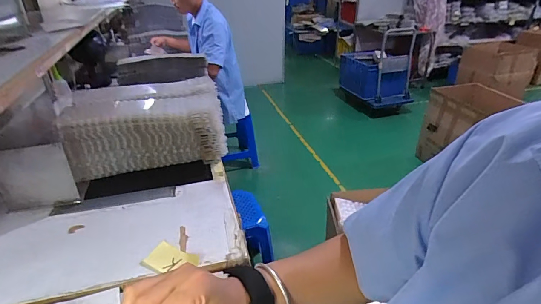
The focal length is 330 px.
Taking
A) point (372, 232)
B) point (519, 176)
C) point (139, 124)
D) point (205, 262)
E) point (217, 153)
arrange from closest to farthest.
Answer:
point (519, 176)
point (372, 232)
point (205, 262)
point (139, 124)
point (217, 153)

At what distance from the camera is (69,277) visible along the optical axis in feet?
2.209

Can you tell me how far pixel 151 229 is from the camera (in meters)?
0.759

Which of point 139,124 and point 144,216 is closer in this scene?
point 144,216

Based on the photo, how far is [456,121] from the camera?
230.6cm

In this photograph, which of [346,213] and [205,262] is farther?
[346,213]

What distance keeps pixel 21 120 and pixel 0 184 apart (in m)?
0.472

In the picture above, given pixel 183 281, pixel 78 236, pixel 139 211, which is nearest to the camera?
pixel 183 281

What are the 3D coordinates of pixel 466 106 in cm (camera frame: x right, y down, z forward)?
(136.0, -31.4, 228.9)

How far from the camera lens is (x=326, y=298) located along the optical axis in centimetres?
36.5

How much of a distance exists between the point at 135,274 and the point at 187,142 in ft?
1.388

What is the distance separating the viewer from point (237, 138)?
2.872 meters

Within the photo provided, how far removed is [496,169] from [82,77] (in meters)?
2.018

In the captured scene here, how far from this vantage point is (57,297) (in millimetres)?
606

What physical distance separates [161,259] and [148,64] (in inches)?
49.69

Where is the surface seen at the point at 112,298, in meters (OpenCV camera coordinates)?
(-0.288, 0.268, 0.602)

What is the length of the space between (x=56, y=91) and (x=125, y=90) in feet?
1.839

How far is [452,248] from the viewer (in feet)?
0.651

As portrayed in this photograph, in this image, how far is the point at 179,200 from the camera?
34.20 inches

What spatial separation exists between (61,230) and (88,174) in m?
0.211

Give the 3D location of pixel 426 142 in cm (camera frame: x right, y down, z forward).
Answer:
(113.4, -7.0, 240.6)

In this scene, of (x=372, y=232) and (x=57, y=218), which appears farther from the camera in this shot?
(x=57, y=218)

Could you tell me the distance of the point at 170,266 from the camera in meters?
0.668
